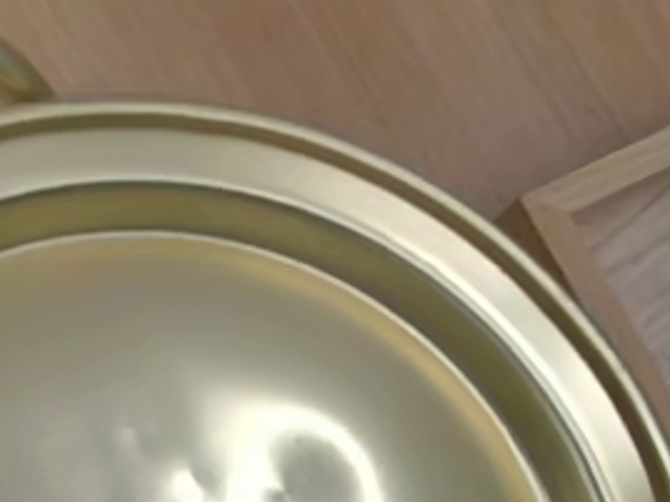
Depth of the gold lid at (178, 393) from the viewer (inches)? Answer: 5.7 inches.
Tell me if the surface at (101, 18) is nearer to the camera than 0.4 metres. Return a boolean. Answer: True
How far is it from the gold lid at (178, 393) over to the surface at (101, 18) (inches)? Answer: 5.1 inches.
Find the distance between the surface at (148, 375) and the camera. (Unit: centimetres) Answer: 14.4 centimetres.
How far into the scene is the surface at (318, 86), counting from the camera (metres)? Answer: 0.244 metres.
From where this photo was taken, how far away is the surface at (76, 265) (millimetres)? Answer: 147 millimetres.
